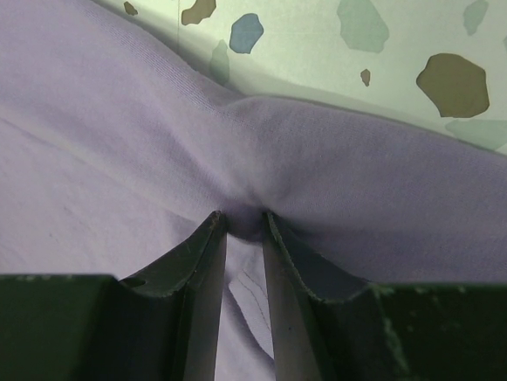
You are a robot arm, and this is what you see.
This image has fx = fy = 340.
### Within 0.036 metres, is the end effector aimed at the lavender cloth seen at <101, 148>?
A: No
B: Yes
A

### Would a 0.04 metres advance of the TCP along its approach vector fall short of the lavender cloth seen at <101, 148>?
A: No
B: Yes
B

